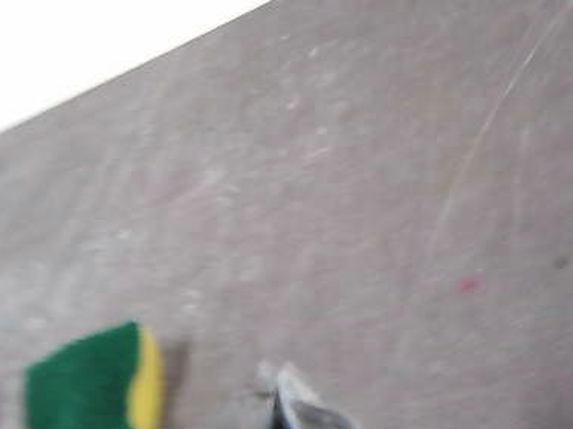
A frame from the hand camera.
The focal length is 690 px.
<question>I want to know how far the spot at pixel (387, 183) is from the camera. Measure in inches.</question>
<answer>That's 15.1 inches.</answer>
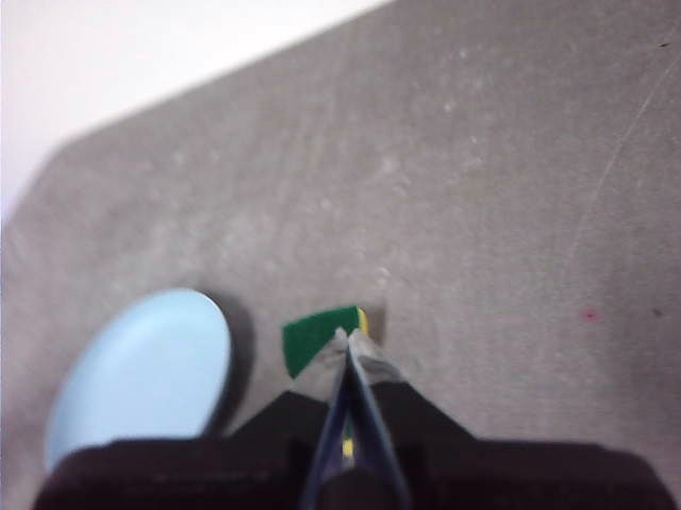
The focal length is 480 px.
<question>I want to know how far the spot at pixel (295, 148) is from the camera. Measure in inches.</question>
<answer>That's 22.5 inches.</answer>
